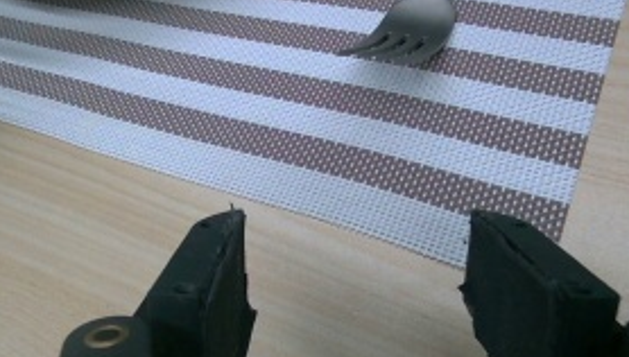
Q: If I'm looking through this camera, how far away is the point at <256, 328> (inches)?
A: 5.0
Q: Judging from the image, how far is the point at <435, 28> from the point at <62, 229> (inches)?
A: 5.4
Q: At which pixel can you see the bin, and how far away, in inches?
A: Bin not visible.
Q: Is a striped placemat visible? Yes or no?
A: Yes.
